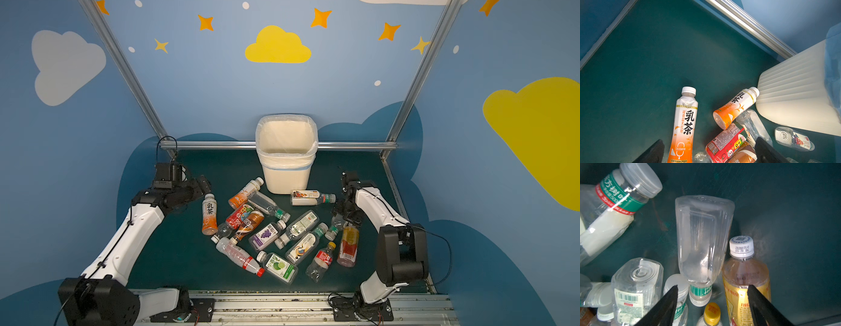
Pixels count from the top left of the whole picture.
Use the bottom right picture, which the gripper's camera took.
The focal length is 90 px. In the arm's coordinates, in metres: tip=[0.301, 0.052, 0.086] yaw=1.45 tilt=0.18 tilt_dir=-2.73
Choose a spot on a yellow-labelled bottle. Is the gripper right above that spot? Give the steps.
Yellow-labelled bottle: at (745, 275)
Going straight down, the gripper lands at: (713, 254)
Error right in the picture ≈ 0.042 m
Error up in the picture ≈ -0.001 m
Picture right, in the arm's axes = (cos(yaw), sin(yaw)) = (cos(1.45), sin(1.45)) = (0.121, 0.993)
Picture up, in the arm's axes = (-sin(yaw), cos(yaw)) = (-0.993, 0.121)
Move = error right × picture right + error up × picture up = 0.042 × (0.121, 0.993) + (-0.001) × (-0.993, 0.121) = (0.006, 0.042) m
New position = tip + move = (0.301, 0.052) + (0.006, 0.042) = (0.307, 0.094) m
Distance to move = √(0.006² + 0.042²) = 0.042 m
Lined up (within 0.02 m)? 0.042 ≥ 0.02, so no
